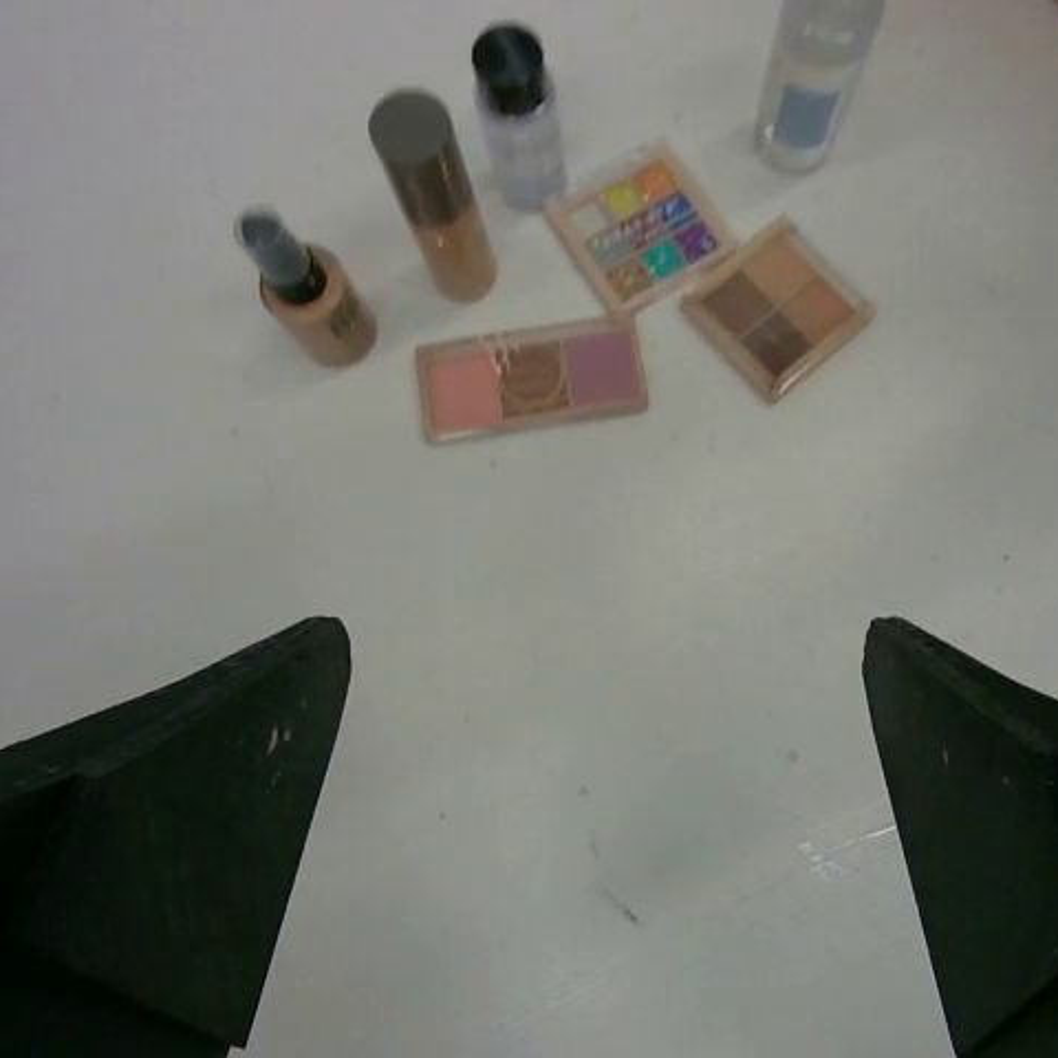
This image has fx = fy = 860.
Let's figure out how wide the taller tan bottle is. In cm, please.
~2.6 cm
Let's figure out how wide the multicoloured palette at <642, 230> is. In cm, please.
~7.4 cm
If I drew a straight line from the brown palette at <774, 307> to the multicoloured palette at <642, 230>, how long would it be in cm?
~7.4 cm
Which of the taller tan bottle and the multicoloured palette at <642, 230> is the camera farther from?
the multicoloured palette
